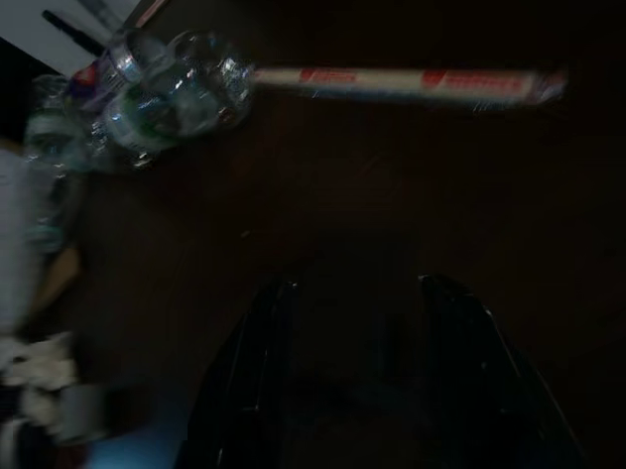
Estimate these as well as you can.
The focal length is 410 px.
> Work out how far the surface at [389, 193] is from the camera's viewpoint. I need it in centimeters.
19.7 cm
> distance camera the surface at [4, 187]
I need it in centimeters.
39.6 cm
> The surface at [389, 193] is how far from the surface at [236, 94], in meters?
0.148 m
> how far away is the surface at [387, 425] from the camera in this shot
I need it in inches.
6.1 in
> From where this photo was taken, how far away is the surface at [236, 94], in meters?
0.284 m
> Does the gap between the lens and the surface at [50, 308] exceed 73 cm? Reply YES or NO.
NO
